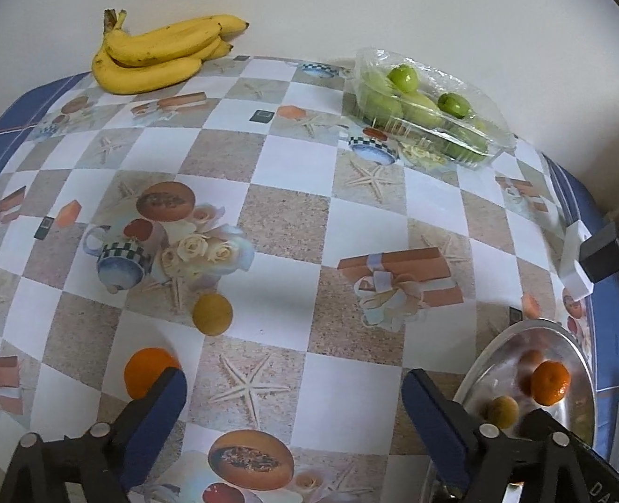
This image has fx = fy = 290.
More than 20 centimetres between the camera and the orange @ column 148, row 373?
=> No
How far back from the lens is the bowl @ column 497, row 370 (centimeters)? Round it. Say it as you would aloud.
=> Eighteen centimetres
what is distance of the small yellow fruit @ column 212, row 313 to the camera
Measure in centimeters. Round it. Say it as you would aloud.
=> Sixteen centimetres
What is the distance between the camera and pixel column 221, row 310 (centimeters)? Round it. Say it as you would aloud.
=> Sixteen centimetres
